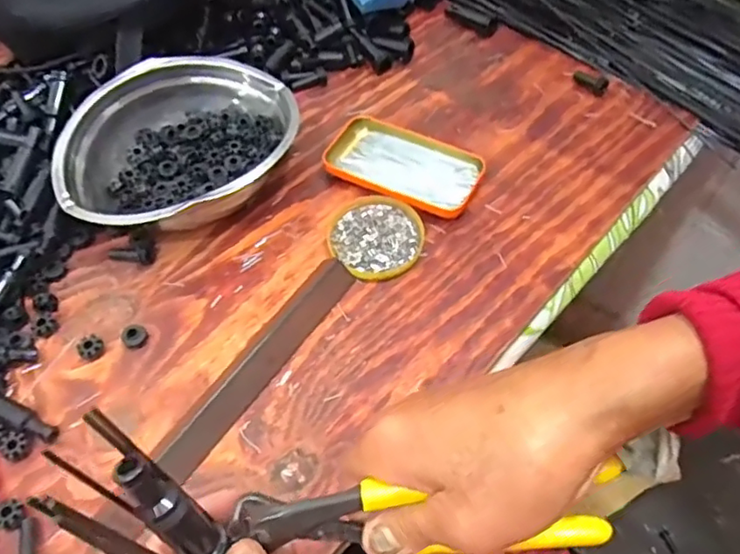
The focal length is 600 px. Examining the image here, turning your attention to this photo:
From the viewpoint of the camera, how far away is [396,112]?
2.098 feet

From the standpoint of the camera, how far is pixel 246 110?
605mm

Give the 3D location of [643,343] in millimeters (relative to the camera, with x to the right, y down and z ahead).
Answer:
(95, 23, 208)

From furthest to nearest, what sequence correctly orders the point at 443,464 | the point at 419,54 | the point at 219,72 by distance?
the point at 419,54 → the point at 219,72 → the point at 443,464

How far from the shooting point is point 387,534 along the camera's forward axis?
0.26 m

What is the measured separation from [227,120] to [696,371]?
512 mm

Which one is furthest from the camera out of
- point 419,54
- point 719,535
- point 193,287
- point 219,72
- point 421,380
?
point 719,535

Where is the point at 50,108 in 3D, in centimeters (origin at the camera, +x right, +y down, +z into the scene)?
(-31.7, -16.7, 59.5)

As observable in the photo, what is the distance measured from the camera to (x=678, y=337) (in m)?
0.21

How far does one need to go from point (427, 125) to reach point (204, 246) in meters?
0.26

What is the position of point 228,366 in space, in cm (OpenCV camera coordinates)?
(-11.1, 7.0, 47.1)

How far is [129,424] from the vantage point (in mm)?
455

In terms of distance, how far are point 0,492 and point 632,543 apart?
1066 mm

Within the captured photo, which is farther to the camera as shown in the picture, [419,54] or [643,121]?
[419,54]

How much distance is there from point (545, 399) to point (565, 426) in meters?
0.01

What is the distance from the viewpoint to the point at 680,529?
1.11 meters

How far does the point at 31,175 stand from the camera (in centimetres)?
53.9

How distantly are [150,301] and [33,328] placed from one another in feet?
0.31

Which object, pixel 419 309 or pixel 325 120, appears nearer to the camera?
pixel 419 309

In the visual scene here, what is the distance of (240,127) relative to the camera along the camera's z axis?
0.60m

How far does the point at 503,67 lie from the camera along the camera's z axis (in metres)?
0.67

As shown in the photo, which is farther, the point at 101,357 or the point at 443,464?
the point at 101,357

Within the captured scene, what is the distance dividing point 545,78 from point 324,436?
46.0cm
